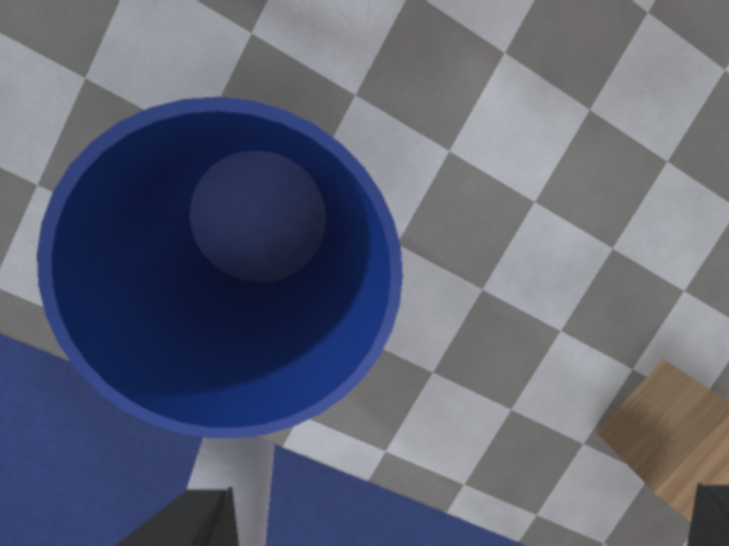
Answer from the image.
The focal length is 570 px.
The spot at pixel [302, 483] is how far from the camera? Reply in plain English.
The camera is 97.6 centimeters from the spot at pixel [302, 483].
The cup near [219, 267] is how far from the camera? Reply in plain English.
The camera is 22.9 centimeters from the cup near [219, 267].
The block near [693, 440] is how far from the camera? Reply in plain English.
The camera is 22.6 centimeters from the block near [693, 440].
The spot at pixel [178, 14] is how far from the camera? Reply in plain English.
The camera is 20.9 centimeters from the spot at pixel [178, 14].
